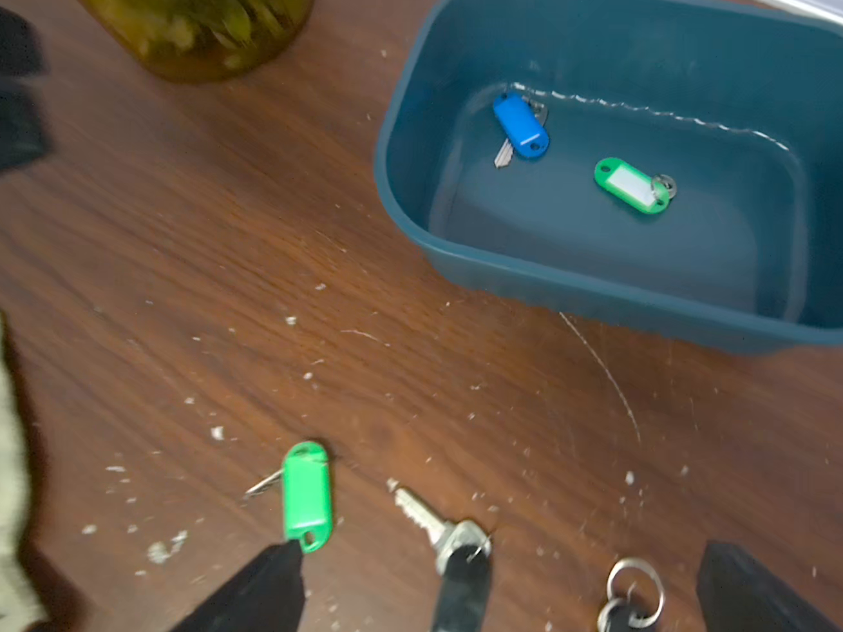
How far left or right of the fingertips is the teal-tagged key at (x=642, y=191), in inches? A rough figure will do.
Right 4 inches.
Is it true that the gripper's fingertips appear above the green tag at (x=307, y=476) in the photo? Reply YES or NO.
NO.
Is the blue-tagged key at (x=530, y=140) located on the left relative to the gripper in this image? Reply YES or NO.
NO.
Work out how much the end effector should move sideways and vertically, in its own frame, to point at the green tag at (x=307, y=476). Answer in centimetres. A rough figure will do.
Left 9 centimetres, down 8 centimetres.
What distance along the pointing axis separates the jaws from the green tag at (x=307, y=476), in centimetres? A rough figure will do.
About 10 centimetres.
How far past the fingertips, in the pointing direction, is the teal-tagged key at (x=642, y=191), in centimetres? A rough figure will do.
About 21 centimetres.
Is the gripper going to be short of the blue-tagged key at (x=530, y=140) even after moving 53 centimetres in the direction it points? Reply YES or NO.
NO.
